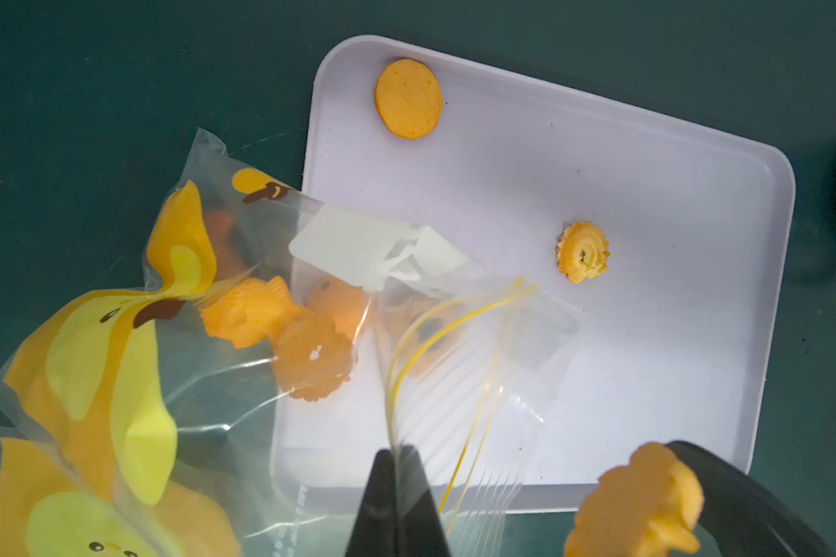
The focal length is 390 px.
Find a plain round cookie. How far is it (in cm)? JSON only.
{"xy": [409, 92], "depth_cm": 23.0}
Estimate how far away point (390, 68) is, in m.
0.226
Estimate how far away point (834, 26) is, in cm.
32.1
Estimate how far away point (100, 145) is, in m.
0.200
